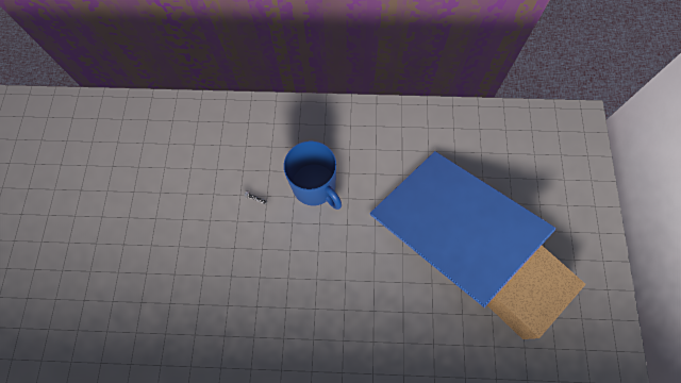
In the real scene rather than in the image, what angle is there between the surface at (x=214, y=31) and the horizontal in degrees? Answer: around 90°
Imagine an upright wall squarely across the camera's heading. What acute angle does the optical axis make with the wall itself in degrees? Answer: around 19°
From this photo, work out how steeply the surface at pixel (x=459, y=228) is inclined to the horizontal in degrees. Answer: around 19°
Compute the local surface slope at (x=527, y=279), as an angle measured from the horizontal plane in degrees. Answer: around 0°
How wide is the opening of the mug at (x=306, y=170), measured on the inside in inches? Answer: around 2.8 inches
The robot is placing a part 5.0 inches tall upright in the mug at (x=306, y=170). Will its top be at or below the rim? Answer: no
